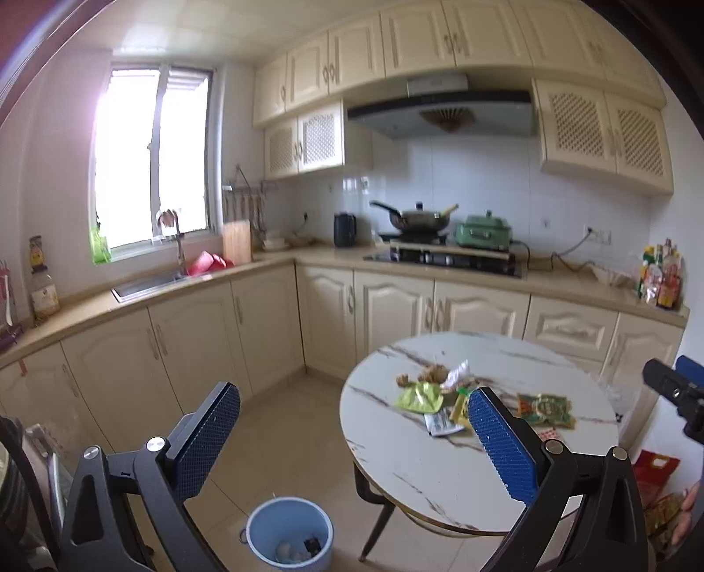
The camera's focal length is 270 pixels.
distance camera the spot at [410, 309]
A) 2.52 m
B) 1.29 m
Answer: B) 1.29 m
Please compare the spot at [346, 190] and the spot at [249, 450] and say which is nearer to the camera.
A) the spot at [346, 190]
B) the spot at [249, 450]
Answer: B) the spot at [249, 450]
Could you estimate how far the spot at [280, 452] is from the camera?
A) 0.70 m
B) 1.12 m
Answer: B) 1.12 m
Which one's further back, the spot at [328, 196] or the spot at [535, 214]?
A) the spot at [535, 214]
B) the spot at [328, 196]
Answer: B) the spot at [328, 196]
